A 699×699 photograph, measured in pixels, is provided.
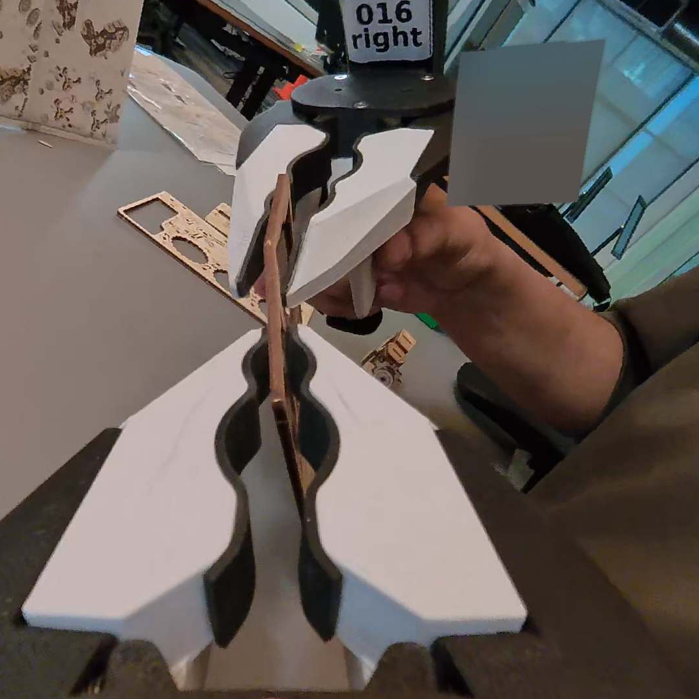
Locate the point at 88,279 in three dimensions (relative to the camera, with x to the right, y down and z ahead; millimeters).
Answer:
(-155, -41, 292)

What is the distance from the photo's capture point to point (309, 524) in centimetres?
7.5

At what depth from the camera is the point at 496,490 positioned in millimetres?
85

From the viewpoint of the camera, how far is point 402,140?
206 millimetres

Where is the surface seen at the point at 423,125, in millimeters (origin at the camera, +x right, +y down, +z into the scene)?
(26, -88, 218)

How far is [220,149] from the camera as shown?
64.3 centimetres

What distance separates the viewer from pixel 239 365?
4.36 inches

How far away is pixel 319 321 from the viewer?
1.528 ft

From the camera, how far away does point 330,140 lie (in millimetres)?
211

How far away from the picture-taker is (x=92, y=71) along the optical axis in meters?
0.401

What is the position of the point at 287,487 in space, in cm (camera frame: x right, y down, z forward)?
(-3.6, 7.5, 27.8)

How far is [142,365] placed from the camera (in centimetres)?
27.0

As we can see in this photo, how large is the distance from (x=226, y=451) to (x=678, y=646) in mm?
235
